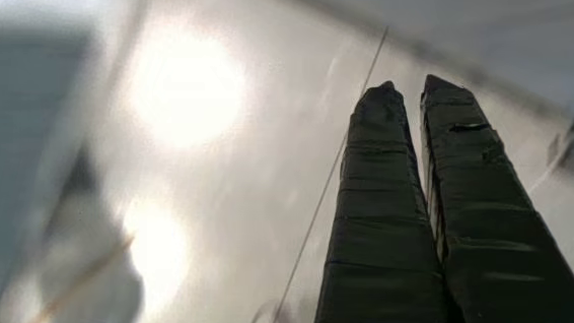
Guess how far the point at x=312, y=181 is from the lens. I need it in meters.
1.090 meters
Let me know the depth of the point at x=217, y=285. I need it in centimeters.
107.3 centimeters
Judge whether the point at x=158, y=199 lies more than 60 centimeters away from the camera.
yes
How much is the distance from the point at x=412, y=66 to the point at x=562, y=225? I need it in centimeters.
42.8 centimeters
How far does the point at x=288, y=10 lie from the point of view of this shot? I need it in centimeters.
105.9 centimeters
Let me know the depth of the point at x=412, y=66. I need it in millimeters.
1101 millimeters
